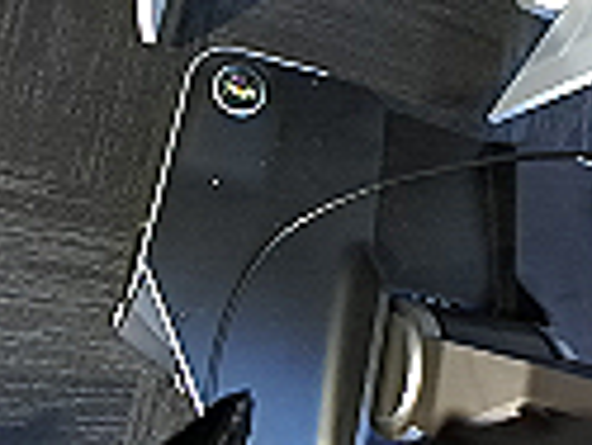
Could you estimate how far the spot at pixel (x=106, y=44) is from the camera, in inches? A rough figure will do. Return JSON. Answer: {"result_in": 27}
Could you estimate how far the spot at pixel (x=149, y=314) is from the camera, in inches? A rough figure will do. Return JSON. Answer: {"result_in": 16}
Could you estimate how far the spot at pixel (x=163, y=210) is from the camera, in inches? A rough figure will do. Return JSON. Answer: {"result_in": 16}
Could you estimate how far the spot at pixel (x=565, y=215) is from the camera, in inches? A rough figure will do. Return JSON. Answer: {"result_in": 22}
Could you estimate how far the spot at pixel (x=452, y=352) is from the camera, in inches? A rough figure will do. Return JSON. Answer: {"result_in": 13}
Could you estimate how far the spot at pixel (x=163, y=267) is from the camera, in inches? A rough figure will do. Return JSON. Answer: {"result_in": 16}
